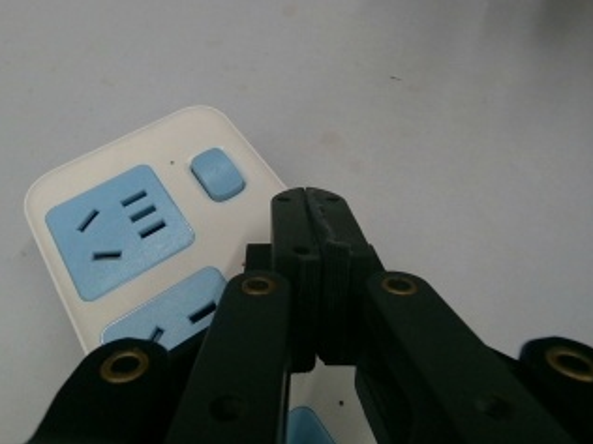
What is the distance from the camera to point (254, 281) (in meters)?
0.074

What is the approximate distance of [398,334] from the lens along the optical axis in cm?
6.3

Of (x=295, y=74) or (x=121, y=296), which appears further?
(x=295, y=74)

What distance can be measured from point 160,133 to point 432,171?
10.2cm

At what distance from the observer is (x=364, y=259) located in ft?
0.269

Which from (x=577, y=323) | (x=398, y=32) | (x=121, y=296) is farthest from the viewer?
(x=398, y=32)

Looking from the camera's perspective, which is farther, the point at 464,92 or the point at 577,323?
the point at 464,92

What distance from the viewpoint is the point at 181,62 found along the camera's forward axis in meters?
0.184

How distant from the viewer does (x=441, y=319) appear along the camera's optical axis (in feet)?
0.220

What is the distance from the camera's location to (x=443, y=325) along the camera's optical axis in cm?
6.6

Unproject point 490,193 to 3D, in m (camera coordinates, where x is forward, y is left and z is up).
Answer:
(0.158, -0.074, 0.011)

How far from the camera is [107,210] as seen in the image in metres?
0.117

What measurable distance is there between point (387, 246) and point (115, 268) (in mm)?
89

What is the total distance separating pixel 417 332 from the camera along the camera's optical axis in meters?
0.063

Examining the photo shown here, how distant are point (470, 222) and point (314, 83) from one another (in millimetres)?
88

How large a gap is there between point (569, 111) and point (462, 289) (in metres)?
0.105

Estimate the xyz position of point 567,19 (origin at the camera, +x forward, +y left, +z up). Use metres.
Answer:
(0.215, -0.139, 0.104)

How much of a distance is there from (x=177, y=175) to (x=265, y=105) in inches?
2.57

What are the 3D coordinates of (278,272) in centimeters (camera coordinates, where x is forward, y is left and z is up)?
(8.0, 0.4, -1.0)

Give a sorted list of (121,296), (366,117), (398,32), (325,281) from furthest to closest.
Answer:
(398,32)
(366,117)
(121,296)
(325,281)

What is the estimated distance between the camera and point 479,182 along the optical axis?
160 mm

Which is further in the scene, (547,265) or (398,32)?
(398,32)

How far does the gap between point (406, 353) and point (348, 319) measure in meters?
0.022
